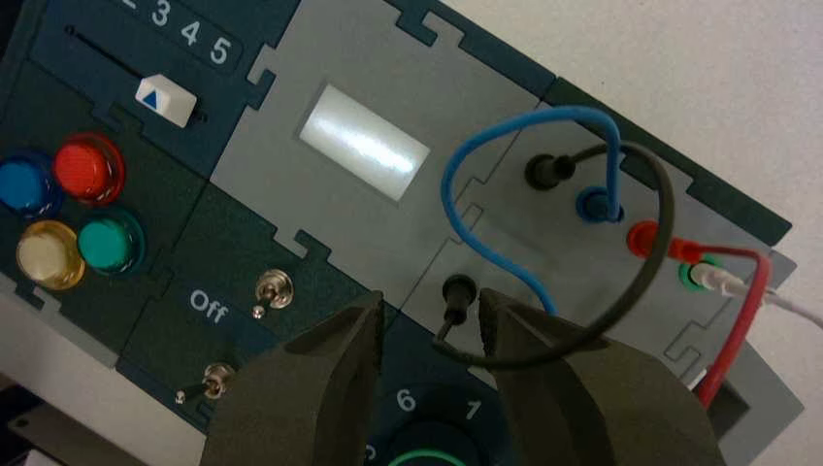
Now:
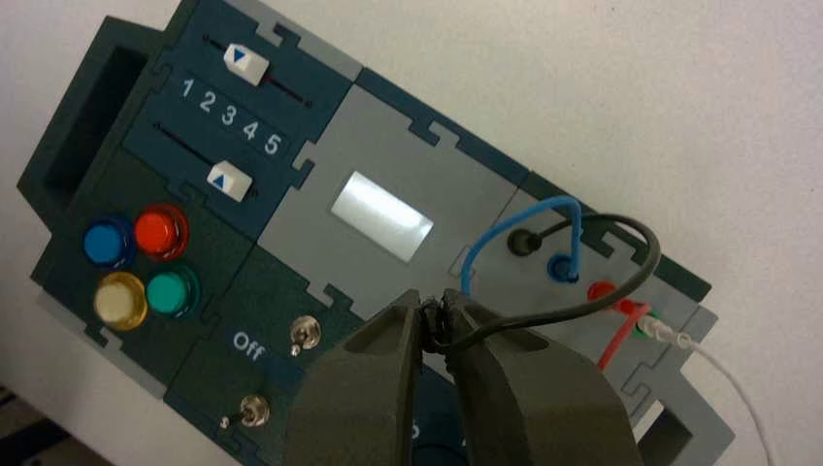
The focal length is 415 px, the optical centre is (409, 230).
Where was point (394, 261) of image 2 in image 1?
[381, 200]
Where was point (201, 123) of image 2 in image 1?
[126, 25]
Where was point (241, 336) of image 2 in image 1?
[198, 294]
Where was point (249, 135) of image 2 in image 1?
[190, 39]
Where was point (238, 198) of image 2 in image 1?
[180, 123]
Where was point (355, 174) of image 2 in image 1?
[328, 87]
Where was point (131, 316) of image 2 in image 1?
[66, 272]
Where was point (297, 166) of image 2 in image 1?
[254, 79]
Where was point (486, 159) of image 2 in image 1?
[499, 62]
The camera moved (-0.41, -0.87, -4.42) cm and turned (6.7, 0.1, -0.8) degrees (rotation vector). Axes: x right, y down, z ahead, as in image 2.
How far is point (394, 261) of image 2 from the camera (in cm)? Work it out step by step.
Match in image 1: (381, 200)
Lens distortion: small
Without the rotation = (381, 200) rotated by (-6.7, -0.1, 0.8) degrees = (380, 248)
Parallax in x = 380 - 394 = -14 px
Pixels from centre = 380 - 409 = -29 px
Depth = (focal length · move right - pixels from centre · move ahead) / parallax = (415 · (-0.41) - (-29) · (-4.42)) / (-14) = (-170.15 - 128.18) / (-14) = -298.33 / (-14) = 21.3 cm
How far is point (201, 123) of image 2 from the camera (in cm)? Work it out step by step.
Match in image 1: (126, 25)
Lens distortion: small
Without the rotation = (126, 25) rotated by (-6.7, -0.1, 0.8) degrees = (141, 78)
Parallax in x = 141 - 201 = -60 px
Pixels from centre = 141 - 409 = -268 px
Depth = (focal length · move right - pixels from centre · move ahead) / parallax = (415 · (-0.41) - (-268) · (-4.42)) / (-60) = (-170.15 - 1184.56) / (-60) = -1354.71 / (-60) = 22.6 cm
